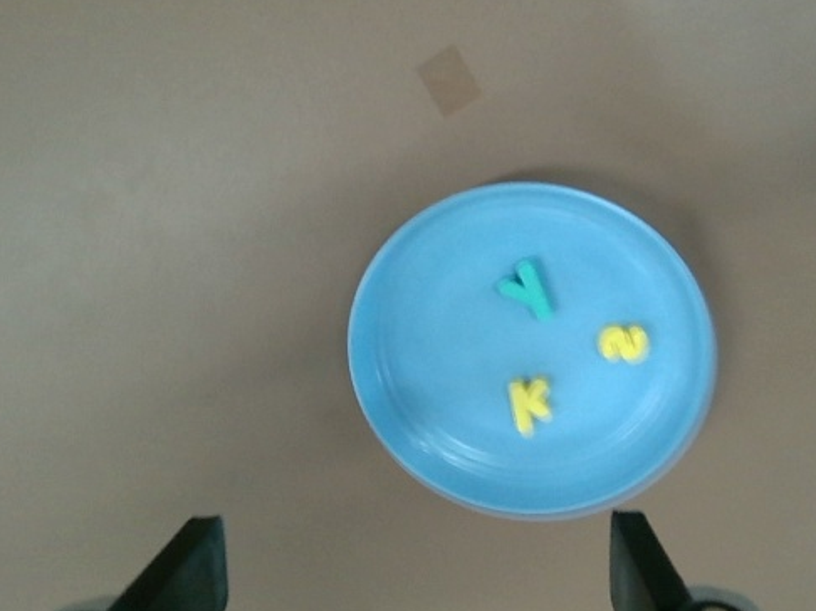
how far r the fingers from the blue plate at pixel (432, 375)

Roughly 220 mm.

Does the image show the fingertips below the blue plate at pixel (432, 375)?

Yes.

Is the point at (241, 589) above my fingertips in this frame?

No.

